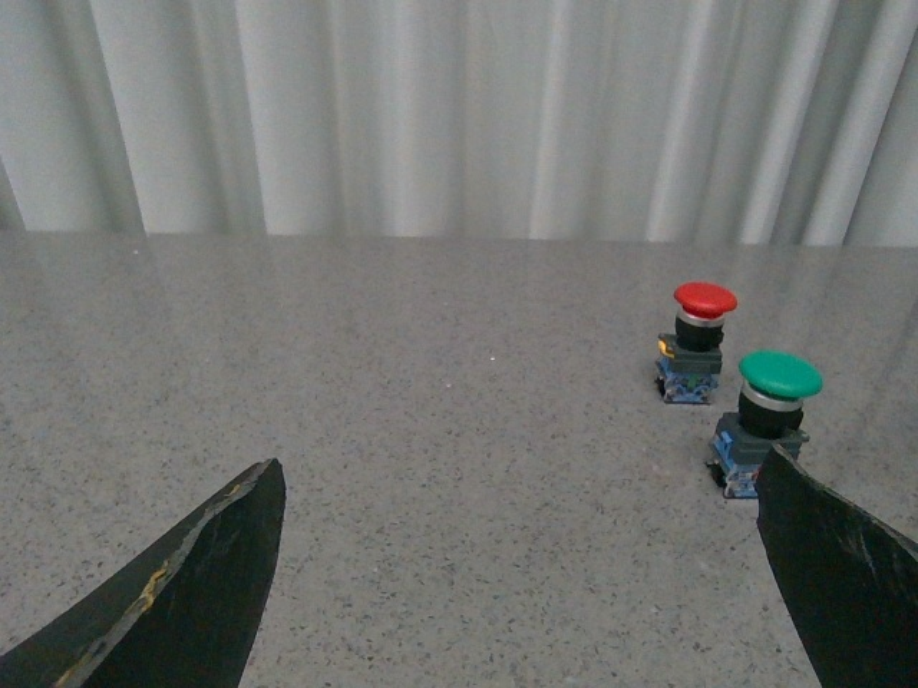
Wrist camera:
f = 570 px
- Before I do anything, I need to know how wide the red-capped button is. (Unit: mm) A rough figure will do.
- 35 mm.
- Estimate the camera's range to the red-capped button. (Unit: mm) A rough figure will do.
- 356 mm.
